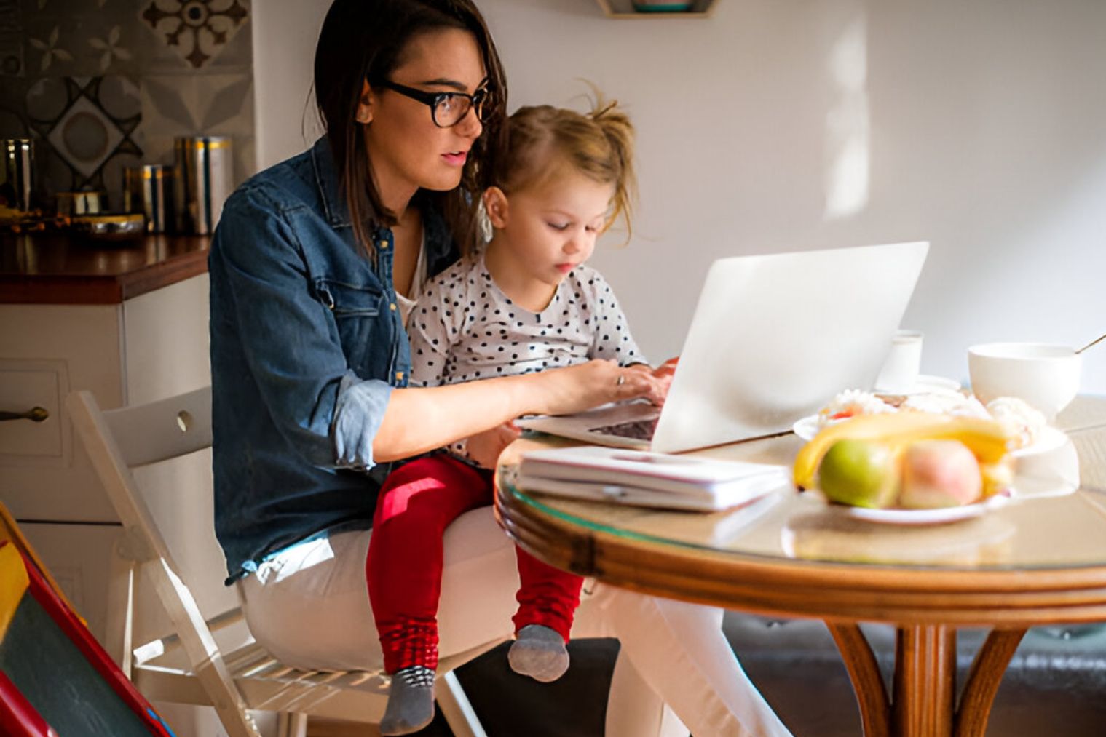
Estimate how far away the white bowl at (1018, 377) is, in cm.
148.7
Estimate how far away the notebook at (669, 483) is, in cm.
118.4
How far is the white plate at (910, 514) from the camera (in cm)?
110.4
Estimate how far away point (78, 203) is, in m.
2.705
